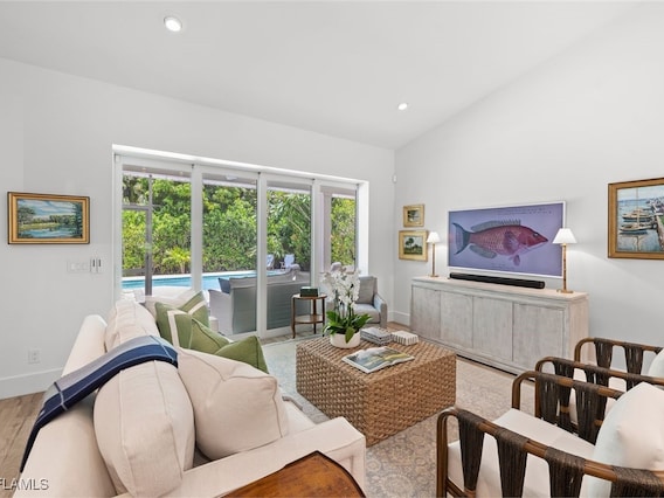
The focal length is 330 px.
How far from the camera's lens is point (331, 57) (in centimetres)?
319

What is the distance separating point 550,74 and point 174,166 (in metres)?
4.17

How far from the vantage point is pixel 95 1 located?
2400 millimetres

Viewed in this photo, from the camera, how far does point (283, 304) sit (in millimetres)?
4584

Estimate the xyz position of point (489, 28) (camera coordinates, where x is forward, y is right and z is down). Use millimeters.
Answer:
(2961, 1425, -1992)

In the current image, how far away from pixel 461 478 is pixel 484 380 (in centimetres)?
199

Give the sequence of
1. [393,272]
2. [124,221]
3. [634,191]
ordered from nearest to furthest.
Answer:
[634,191] < [124,221] < [393,272]

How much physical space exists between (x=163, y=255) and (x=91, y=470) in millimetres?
3123

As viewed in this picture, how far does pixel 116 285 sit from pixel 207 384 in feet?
9.56

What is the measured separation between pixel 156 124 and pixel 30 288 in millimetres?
1857

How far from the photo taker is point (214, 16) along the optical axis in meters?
2.61

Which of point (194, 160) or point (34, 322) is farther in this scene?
point (194, 160)

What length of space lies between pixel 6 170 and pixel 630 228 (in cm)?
538

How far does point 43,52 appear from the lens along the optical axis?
276 centimetres

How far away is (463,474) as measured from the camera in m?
1.32

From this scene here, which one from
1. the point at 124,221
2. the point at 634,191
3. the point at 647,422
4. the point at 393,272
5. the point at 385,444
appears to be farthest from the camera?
the point at 393,272

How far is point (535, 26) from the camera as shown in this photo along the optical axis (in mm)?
2996

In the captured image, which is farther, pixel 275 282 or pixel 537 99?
pixel 275 282

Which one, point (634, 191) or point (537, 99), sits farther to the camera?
point (537, 99)

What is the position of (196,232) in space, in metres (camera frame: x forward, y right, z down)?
(3.89, -1.56, -0.20)

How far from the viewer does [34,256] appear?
2.95 m

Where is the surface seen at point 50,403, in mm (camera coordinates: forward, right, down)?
(1070, -881, 486)

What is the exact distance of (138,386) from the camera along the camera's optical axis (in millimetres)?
1013
